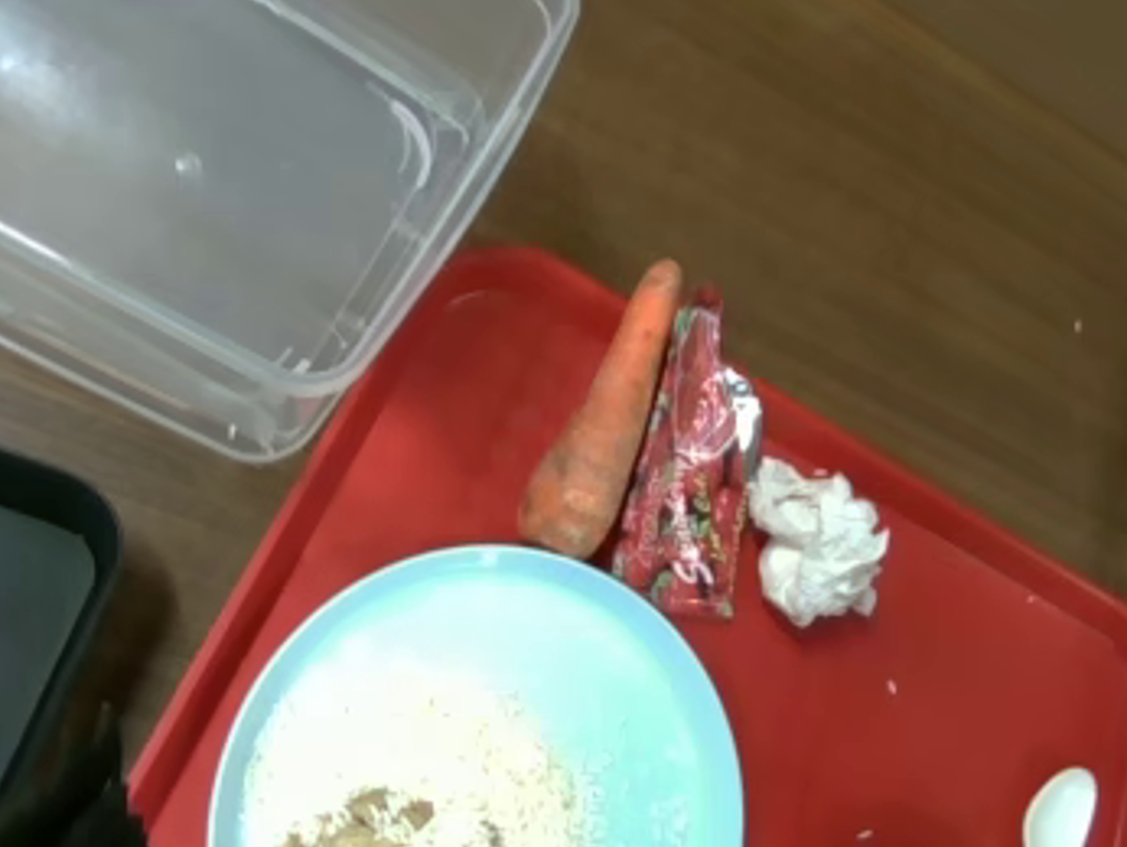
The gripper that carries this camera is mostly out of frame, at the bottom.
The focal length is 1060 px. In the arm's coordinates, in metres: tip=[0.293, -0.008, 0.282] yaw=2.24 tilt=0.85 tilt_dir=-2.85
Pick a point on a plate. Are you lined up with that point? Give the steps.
Plate: pixel (503, 617)
Where the gripper would land, going straight down: (302, 799)
Offset right in the picture ≈ 0.064 m
Offset up in the picture ≈ 0.064 m
Picture right, in the arm's axes = (cos(yaw), sin(yaw)) = (cos(2.24), sin(2.24)) = (-0.620, 0.784)
Picture up, in the arm's axes = (-sin(yaw), cos(yaw)) = (-0.784, -0.620)
Move = offset right × picture right + offset up × picture up = 0.064 × (-0.620, 0.784) + 0.064 × (-0.784, -0.620) = (-0.090, 0.010) m
New position = tip + move = (0.293, -0.008) + (-0.090, 0.010) = (0.203, 0.002) m
Distance to move = √((-0.090)² + 0.010²) = 0.091 m
Lined up (within 0.02 m)? 0.091 ≥ 0.02, so no
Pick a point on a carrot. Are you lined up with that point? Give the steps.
Carrot: pixel (574, 490)
Where the gripper would land, going straight down: (302, 799)
Offset right in the picture ≈ 0.081 m
Offset up in the picture ≈ 0.108 m
Picture right, in the arm's axes = (cos(yaw), sin(yaw)) = (cos(2.24), sin(2.24)) = (-0.620, 0.784)
Picture up, in the arm's axes = (-sin(yaw), cos(yaw)) = (-0.784, -0.620)
Move = offset right × picture right + offset up × picture up = 0.081 × (-0.620, 0.784) + 0.108 × (-0.784, -0.620) = (-0.135, -0.003) m
New position = tip + move = (0.293, -0.008) + (-0.135, -0.003) = (0.158, -0.011) m
Distance to move = √((-0.135)² + (-0.003)²) = 0.135 m
Lined up (within 0.02 m)? 0.135 ≥ 0.02, so no
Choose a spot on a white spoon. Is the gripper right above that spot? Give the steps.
White spoon: pixel (1060, 812)
Where the gripper would land, going straight down: (302, 799)
Offset right in the picture ≈ 0.321 m
Offset up in the picture ≈ -0.002 m
Picture right, in the arm's axes = (cos(yaw), sin(yaw)) = (cos(2.24), sin(2.24)) = (-0.620, 0.784)
Picture up, in the arm's axes = (-sin(yaw), cos(yaw)) = (-0.784, -0.620)
Move = offset right × picture right + offset up × picture up = 0.321 × (-0.620, 0.784) + (-0.002) × (-0.784, -0.620) = (-0.197, 0.253) m
New position = tip + move = (0.293, -0.008) + (-0.197, 0.253) = (0.096, 0.245) m
Distance to move = √((-0.197)² + 0.253²) = 0.321 m
Lined up (within 0.02 m)? 0.321 ≥ 0.02, so no
